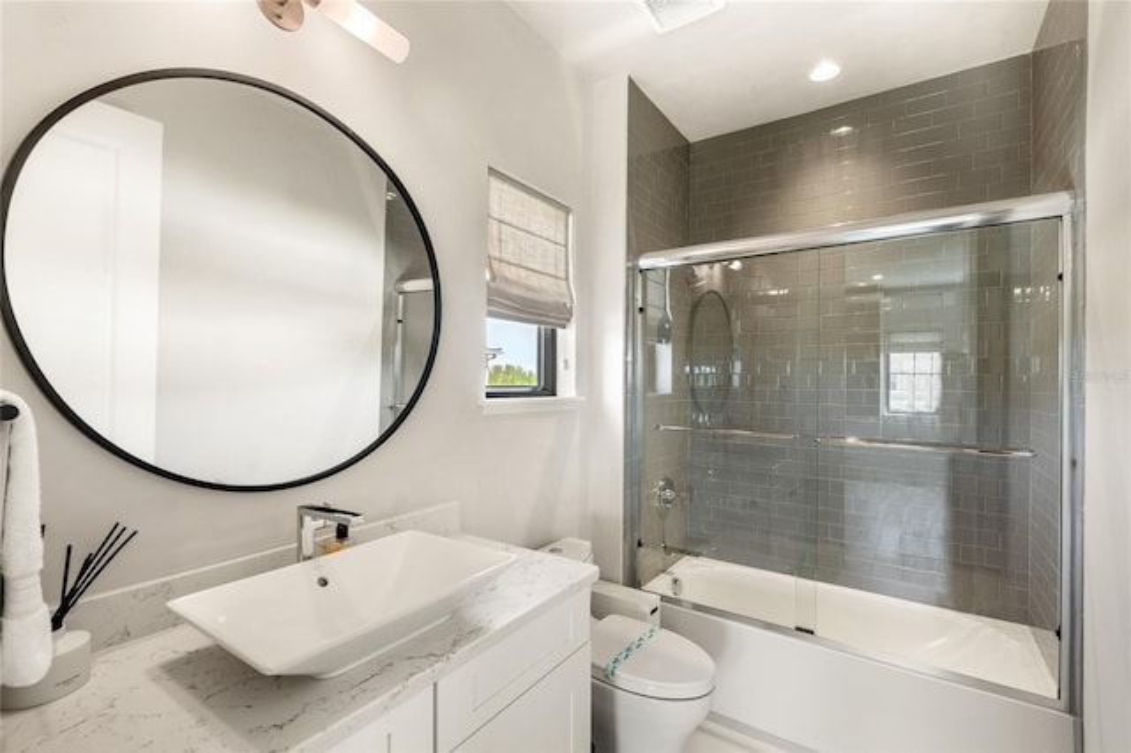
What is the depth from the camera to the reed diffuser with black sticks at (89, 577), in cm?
96.3
